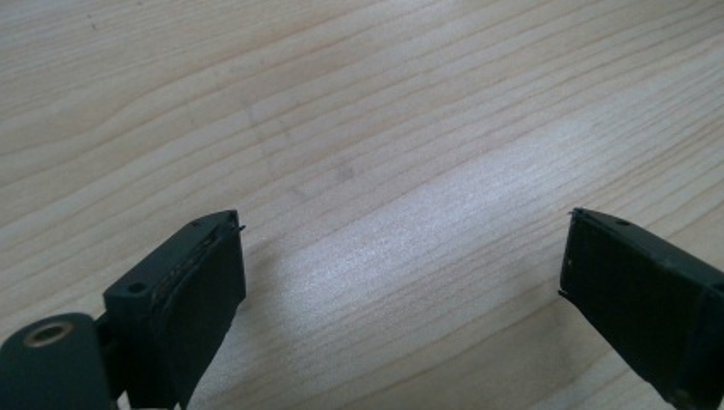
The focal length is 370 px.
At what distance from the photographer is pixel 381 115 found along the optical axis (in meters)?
0.127

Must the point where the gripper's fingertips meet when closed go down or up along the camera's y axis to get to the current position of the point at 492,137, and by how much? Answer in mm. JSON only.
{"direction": "up", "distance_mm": 30}

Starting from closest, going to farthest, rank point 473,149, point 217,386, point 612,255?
1. point 612,255
2. point 217,386
3. point 473,149

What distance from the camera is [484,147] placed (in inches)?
4.82

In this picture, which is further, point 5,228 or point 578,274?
point 5,228

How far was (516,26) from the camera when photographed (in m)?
0.140

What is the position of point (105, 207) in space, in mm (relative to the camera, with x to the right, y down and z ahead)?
(-81, 1, 116)

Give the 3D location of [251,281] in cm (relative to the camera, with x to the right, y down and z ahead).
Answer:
(-3.2, 2.2, 10.8)

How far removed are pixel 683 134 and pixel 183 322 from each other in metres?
0.158

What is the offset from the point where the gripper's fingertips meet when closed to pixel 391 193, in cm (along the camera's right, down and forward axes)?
(0.0, -1.1, 0.3)

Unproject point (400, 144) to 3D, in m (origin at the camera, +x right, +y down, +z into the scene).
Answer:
(0.013, -0.020, 0.123)

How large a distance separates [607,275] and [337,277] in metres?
0.066

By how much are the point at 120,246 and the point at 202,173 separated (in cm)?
3.2

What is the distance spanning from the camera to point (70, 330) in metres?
0.056

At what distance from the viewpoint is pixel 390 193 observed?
0.117 m

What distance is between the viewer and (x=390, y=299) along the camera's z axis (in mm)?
106

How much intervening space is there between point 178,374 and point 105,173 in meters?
0.086

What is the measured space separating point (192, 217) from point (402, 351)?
74mm

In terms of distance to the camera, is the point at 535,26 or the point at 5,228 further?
the point at 535,26

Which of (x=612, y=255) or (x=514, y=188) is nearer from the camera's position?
(x=612, y=255)

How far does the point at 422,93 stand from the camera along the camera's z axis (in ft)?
0.426

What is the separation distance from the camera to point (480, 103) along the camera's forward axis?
12.8cm

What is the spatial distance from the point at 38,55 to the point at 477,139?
0.161 m

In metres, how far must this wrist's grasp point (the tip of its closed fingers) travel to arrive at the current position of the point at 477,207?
0.027

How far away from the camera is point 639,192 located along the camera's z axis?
0.382ft

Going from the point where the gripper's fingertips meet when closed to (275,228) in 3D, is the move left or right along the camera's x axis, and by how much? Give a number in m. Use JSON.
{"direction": "left", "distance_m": 0.036}

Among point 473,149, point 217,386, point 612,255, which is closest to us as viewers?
point 612,255
